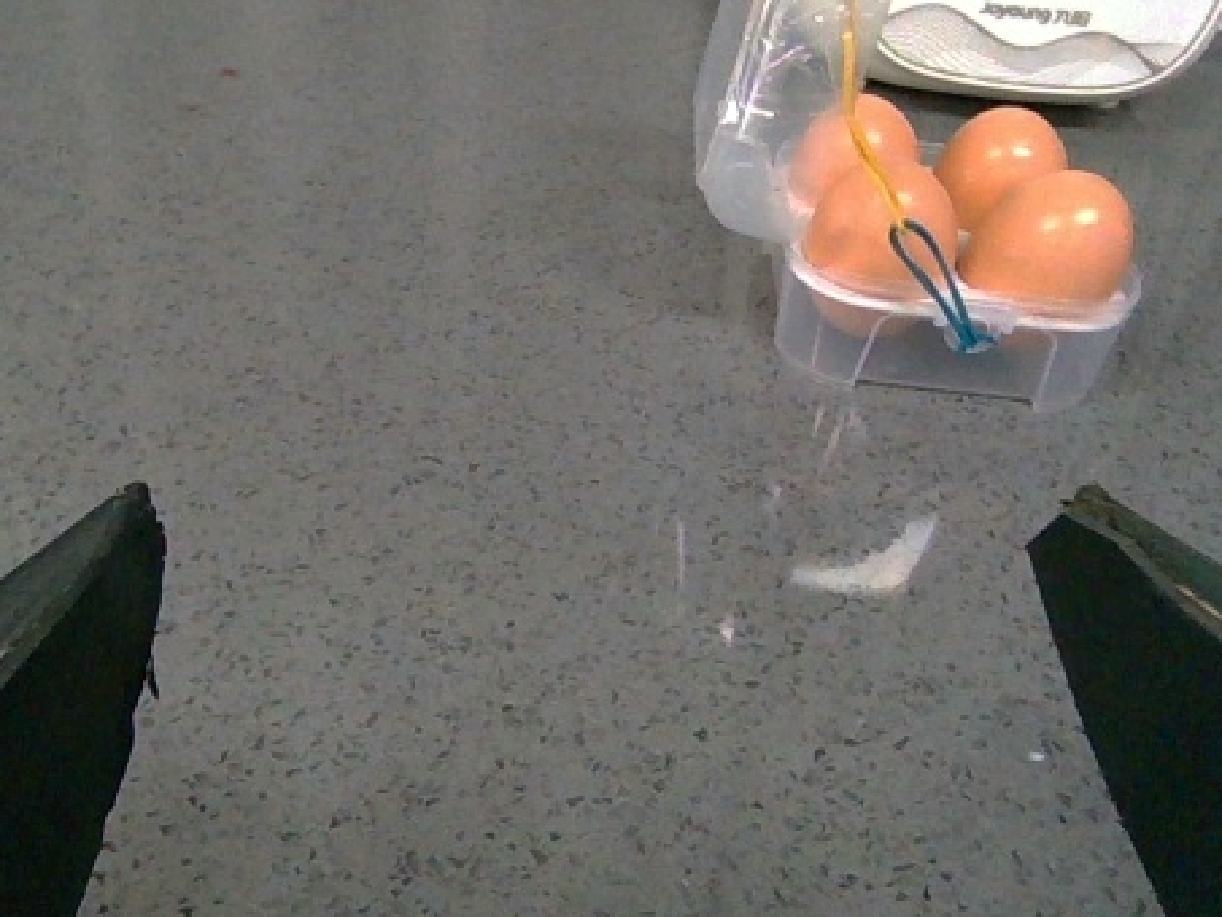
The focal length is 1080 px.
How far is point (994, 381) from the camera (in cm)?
32.0
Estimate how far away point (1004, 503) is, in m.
0.287
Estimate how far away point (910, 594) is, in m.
0.258
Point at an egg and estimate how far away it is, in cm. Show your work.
Location: (1053, 244)
Edges: (1029, 305), (1079, 171)
Span in the image = √((1079 - 1029)² + (305 - 171)²) = 143 px
Physical span ≈ 4.3 cm
Distance from the camera = focal length · physical span / span in the image = 1080 · 4.3 / 143 = 32.5 cm
